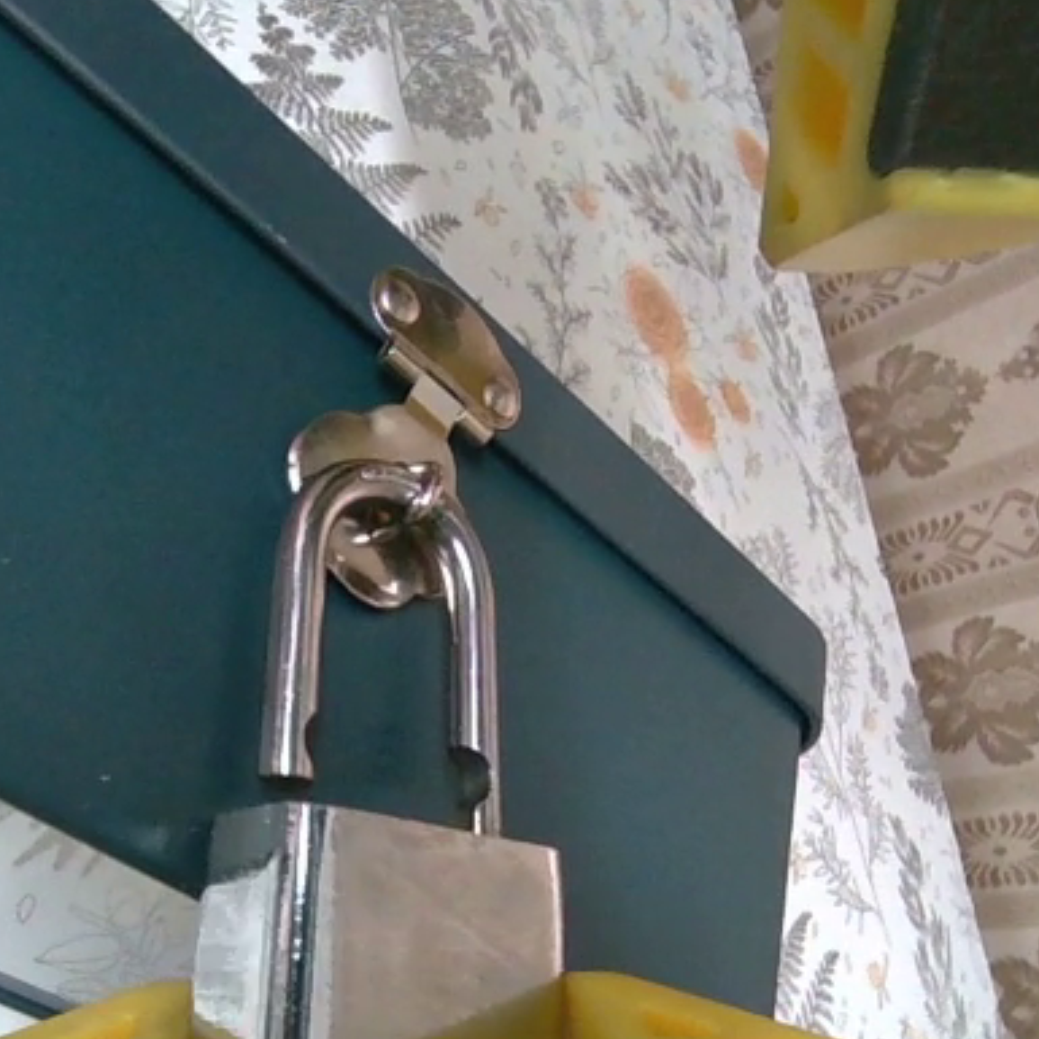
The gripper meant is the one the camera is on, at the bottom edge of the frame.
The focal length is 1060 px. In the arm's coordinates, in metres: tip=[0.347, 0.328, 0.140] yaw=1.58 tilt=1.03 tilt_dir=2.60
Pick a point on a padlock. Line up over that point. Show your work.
Padlock: pixel (376, 964)
Where the gripper would land: (388, 1026)
Error right in the picture ≈ -0.008 m
Error up in the picture ≈ 0.004 m
Picture right, in the arm's axes = (cos(yaw), sin(yaw)) = (cos(1.58), sin(1.58)) = (-0.009, 1.000)
Picture up, in the arm's axes = (-sin(yaw), cos(yaw)) = (-1.000, -0.009)
Move = error right × picture right + error up × picture up = -0.008 × (-0.009, 1.000) + 0.004 × (-1.000, -0.009) = (-0.004, -0.008) m
Goal = tip + move = (0.347, 0.328) + (-0.004, -0.008) = (0.343, 0.320) m
Distance to move = √((-0.004)² + (-0.008)²) = 0.009 m
Lined up before the move (within 0.02 m)? 0.009 < 0.02, so yes
